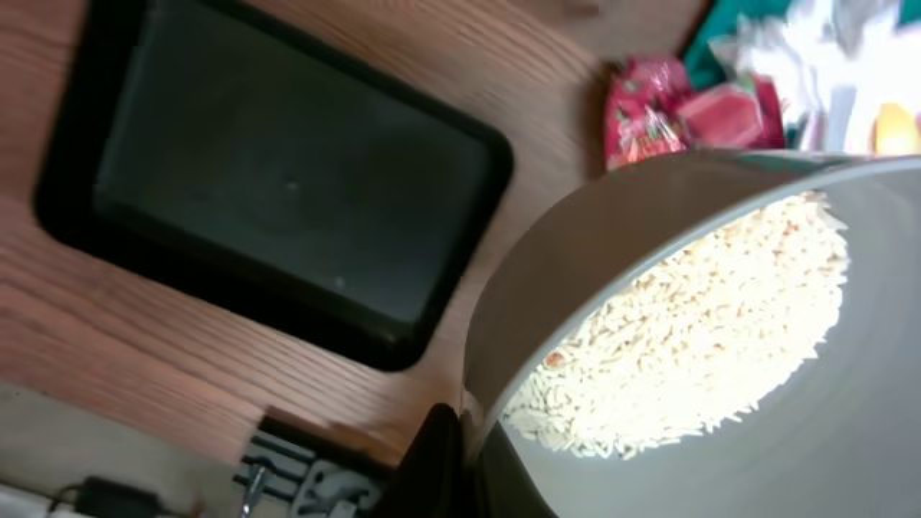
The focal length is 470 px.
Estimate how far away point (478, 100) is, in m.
0.33
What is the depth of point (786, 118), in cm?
31.4
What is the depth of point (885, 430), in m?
0.12
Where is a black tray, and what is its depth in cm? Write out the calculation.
Position in the image: (274, 180)
Edge pixels: (215, 303), (320, 41)
Size in the image = √((320 - 215)² + (303 - 41)²) = 282 px
Actual size ≈ 19.2 cm
Depth = focal length × actual size / size in the image = 470 × 19.2 / 282 = 32.0 cm
